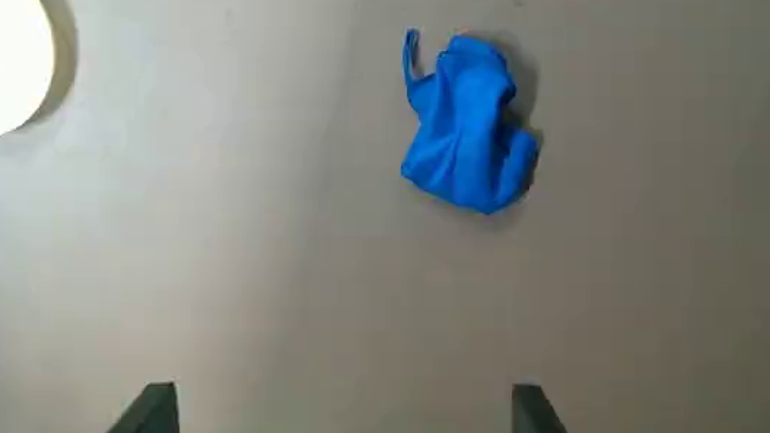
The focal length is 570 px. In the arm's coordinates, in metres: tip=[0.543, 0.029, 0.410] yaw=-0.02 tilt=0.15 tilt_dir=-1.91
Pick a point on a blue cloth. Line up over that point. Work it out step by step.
Blue cloth: at (470, 159)
Where the gripper would land: (392, 140)
Gap right in the picture ≈ 0.070 m
Gap up in the picture ≈ -0.011 m
Picture right, in the arm's axes = (cos(yaw), sin(yaw)) = (cos(-0.02), sin(-0.02)) = (1.000, -0.020)
Picture up, in the arm's axes = (-sin(yaw), cos(yaw)) = (0.020, 1.000)
Move = gap right × picture right + gap up × picture up = 0.070 × (1.000, -0.020) + (-0.011) × (0.020, 1.000) = (0.070, -0.012) m
New position = tip + move = (0.543, 0.029) + (0.070, -0.012) = (0.613, 0.017) m
Length of the move = √(0.070² + (-0.012)²) = 0.071 m
Already lined up (within 0.02 m)? 0.071 ≥ 0.02, so no
